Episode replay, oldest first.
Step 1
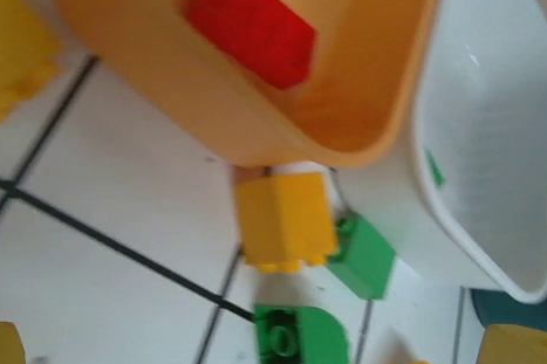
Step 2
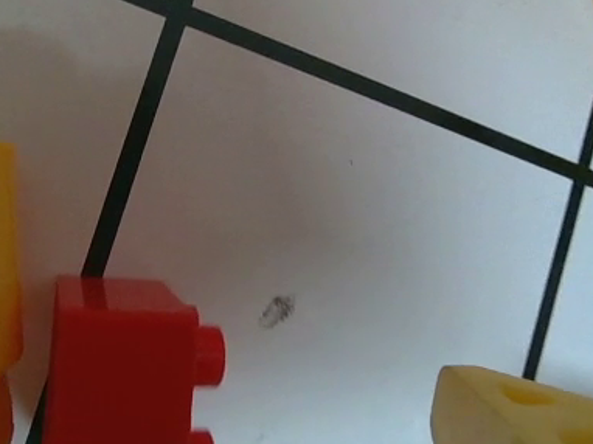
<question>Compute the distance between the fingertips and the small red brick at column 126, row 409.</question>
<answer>1.7 cm</answer>
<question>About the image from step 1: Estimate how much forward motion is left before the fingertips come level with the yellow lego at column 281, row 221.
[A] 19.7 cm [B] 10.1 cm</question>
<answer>[B] 10.1 cm</answer>
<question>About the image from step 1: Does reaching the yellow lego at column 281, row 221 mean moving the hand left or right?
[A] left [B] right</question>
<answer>[B] right</answer>
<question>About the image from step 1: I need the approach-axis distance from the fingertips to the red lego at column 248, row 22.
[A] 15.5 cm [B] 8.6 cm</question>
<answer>[A] 15.5 cm</answer>
